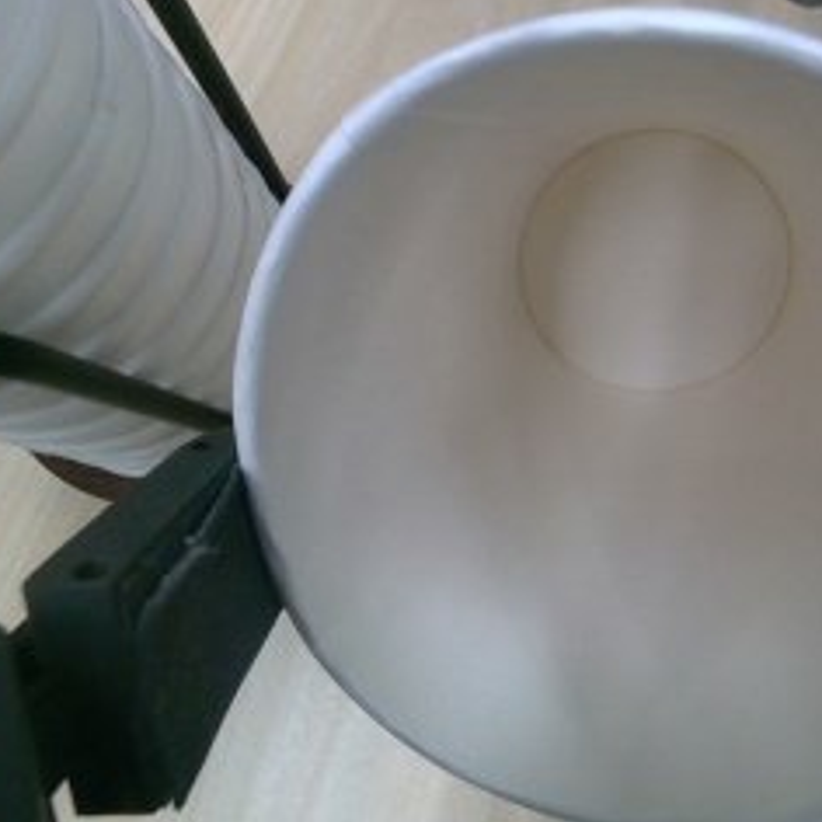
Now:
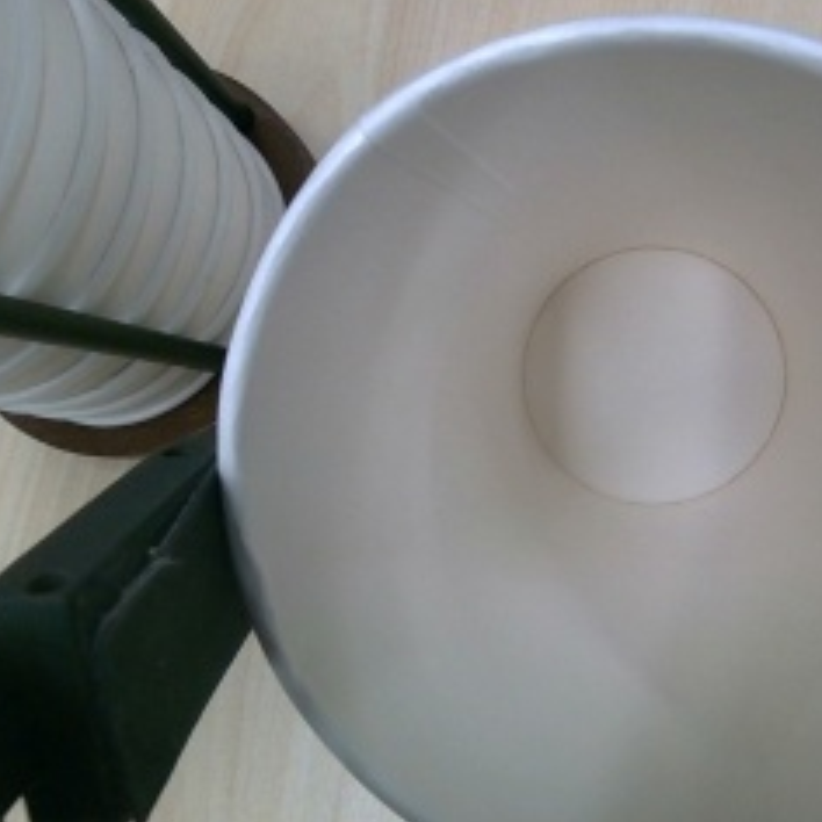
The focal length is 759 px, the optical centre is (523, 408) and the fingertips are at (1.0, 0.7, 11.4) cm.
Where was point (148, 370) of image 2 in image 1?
[165, 429]
